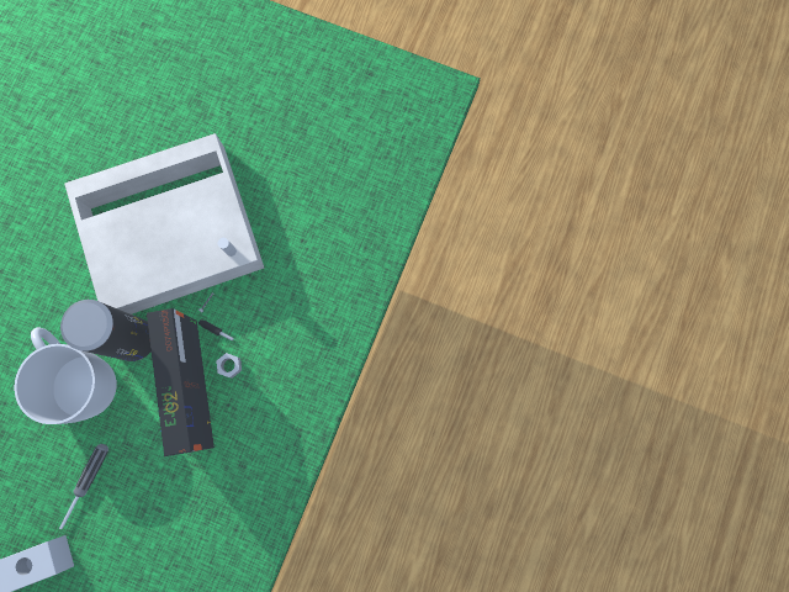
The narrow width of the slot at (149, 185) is 3.0 centimeters.
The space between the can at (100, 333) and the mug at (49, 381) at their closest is 0.9 centimeters.
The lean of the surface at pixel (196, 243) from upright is 90 deg.
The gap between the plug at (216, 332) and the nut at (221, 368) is 1.6 centimeters.
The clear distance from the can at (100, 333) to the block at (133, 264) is 0.5 centimeters.
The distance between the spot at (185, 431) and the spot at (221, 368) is 10.8 centimeters.
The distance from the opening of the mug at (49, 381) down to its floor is 6.9 centimeters.
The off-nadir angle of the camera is 10 deg.
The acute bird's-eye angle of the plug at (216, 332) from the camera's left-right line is 28 deg.
